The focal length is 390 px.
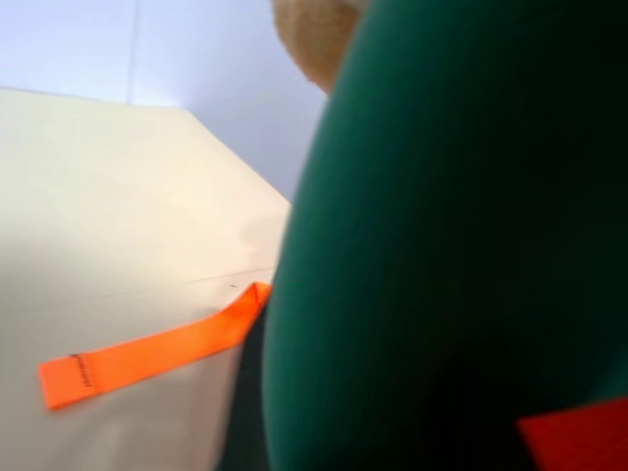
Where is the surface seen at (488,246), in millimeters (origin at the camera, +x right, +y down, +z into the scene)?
(22, 1, 47)

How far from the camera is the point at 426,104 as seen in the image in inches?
1.70

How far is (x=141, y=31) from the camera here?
0.543m

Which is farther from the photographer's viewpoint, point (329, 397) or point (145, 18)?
point (145, 18)

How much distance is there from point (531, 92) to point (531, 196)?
0.038 feet

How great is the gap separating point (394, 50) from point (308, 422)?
0.171 feet

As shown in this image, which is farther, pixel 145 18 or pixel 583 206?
pixel 145 18

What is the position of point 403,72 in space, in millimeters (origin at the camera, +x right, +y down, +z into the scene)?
(11, -19, 44)

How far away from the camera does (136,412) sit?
165mm

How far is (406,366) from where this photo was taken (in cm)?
5.3

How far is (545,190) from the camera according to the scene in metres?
0.044

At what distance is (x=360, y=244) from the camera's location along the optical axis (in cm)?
4.8

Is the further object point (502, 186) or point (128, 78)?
point (128, 78)

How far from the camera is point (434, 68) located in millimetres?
43

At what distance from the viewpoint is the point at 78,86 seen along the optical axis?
516 mm

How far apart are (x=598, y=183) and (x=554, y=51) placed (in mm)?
15
